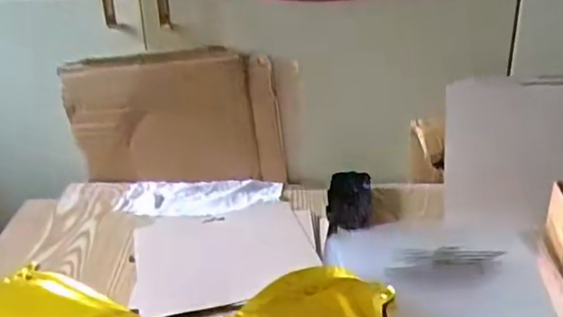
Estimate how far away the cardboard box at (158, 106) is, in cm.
76.7
